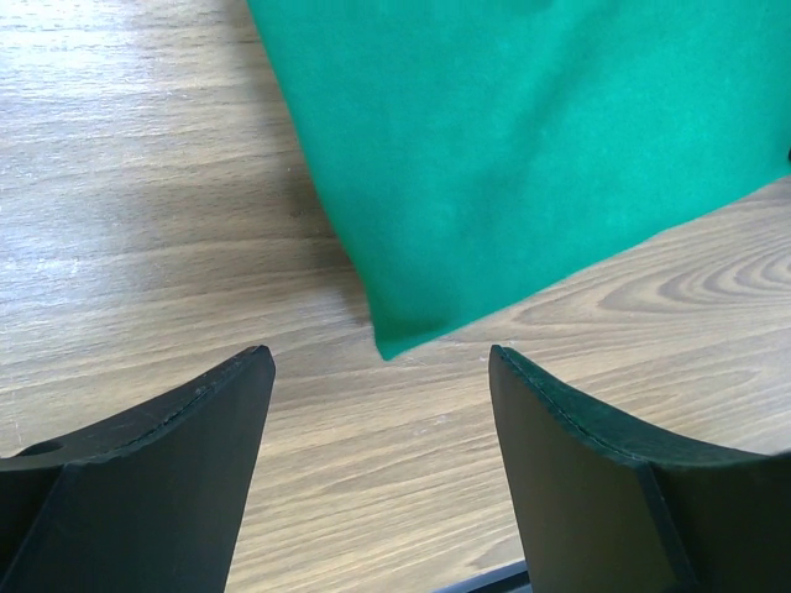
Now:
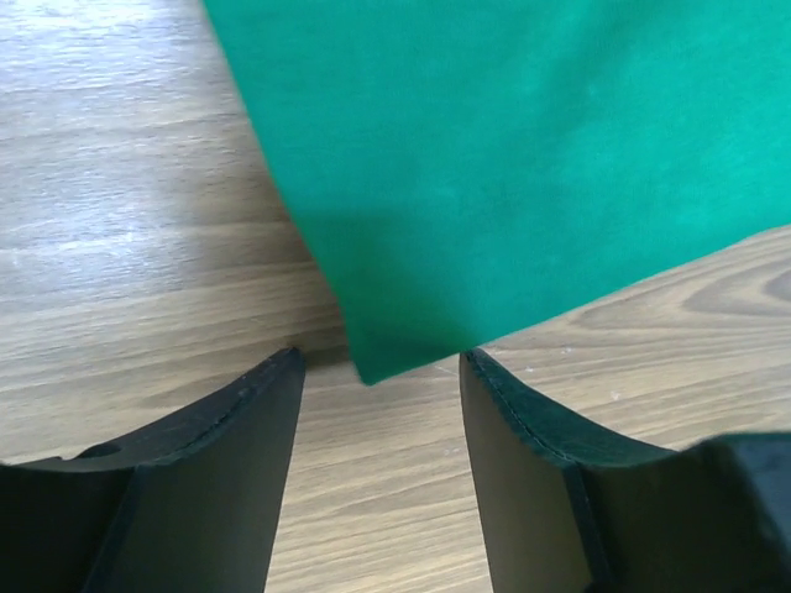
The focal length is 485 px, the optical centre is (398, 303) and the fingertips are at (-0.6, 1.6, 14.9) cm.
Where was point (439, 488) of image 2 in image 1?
[409, 466]
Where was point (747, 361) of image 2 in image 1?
[651, 350]
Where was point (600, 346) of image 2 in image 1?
[536, 339]
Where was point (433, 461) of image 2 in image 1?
[404, 441]
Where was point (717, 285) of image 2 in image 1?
[623, 289]
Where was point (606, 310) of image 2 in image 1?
[539, 309]
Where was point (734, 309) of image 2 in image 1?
[638, 307]
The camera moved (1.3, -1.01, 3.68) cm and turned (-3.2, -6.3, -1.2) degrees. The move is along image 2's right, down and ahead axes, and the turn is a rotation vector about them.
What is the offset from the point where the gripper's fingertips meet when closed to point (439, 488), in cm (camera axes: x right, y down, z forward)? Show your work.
Same point in image 1: (409, 466)
Lens distortion: small
With the camera's turn undone = (409, 466) rotated by (3.2, 6.3, 1.2) degrees = (459, 438)
Shift in y = 438 - 488 = -50 px
Pixels from centre = 438 - 303 = 135 px
Depth = (focal length * move down - pixels from centre * move ahead) / shift = (485 * (-1.01) - 135 * 3.68) / (-50) = (-489.85 - 496.8) / (-50) = -986.65 / (-50) = 19.7 cm
Right of the camera = (x - centre x) * depth / focal length = (439 - 398) * 19.7 / 485 = 1.7 cm
Down from the camera = (y - centre y) * depth / focal length = (488 - 303) * 19.7 / 485 = 7.5 cm
Offset = (right, down, depth) - fingertips = (1.7, 7.5, 19.7) - (-0.6, 1.6, 14.9) = (2.3, 5.9, 4.8) cm
If I closed now, would that point be between the fingertips? no
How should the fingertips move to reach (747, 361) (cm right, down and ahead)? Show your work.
Same point in image 1: (651, 350)
Lens distortion: small
With the camera's turn undone = (651, 350) rotated by (3.2, 6.3, 1.2) degrees = (721, 331)
Shift in y = 331 - 361 = -30 px
Pixels from centre = 331 - 303 = 28 px
Depth = (focal length * move down - pixels from centre * move ahead) / shift = (485 * (-1.01) - 28 * 3.68) / (-30) = (-489.85 - 103.04) / (-30) = -592.89 / (-30) = 19.8 cm
Right of the camera: about 14.4 cm
Down from the camera: about 2.4 cm
Offset = (right, down, depth) - fingertips = (14.4, 2.4, 19.8) - (-0.6, 1.6, 14.9) = (15.0, 0.8, 4.9) cm
If I closed now, would that point be between the fingertips? no
